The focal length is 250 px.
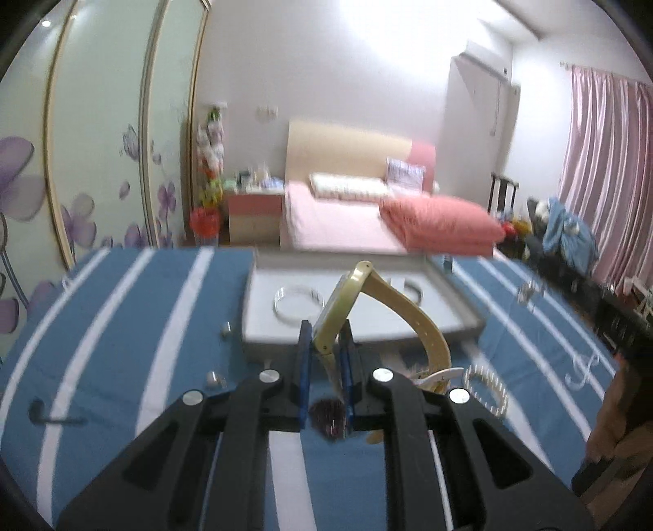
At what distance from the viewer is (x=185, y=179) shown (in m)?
1.85

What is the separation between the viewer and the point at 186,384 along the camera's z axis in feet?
0.68

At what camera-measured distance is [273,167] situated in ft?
6.85

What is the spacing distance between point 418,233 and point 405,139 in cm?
138.9

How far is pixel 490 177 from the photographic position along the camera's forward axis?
2.53m

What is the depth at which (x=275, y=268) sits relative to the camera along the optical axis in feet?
1.35

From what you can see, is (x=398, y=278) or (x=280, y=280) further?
(x=398, y=278)

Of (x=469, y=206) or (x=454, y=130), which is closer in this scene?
(x=469, y=206)

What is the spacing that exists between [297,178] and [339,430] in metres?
2.15

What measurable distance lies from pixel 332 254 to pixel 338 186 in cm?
157.6

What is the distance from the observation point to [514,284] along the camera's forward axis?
488mm

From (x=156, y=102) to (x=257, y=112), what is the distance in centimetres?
96.0

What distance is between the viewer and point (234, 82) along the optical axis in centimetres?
161.5

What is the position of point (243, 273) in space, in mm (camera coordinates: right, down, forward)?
(-134, 11, 396)

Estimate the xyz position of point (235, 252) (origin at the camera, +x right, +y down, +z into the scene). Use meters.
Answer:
(-0.169, -0.026, 0.449)

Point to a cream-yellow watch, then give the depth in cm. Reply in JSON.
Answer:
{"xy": [392, 302], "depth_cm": 11.8}

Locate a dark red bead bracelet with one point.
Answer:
(329, 412)

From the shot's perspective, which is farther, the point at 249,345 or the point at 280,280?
the point at 280,280

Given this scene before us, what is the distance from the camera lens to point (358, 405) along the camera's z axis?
6.6cm

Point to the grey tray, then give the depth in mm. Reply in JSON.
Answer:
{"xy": [465, 314], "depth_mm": 346}
